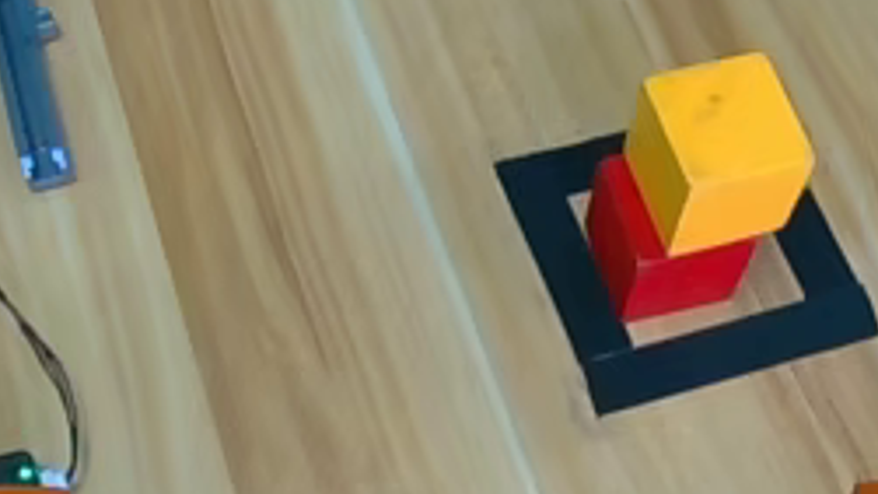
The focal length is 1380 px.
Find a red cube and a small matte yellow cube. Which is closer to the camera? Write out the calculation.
Red cube: at (648, 285), depth ≈ 43.8 cm
Small matte yellow cube: at (718, 148), depth ≈ 39.1 cm
Comparison: 39.1 < 43.8
Closer: small matte yellow cube
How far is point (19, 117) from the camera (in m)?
0.472
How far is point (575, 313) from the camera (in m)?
0.462
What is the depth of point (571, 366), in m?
0.455
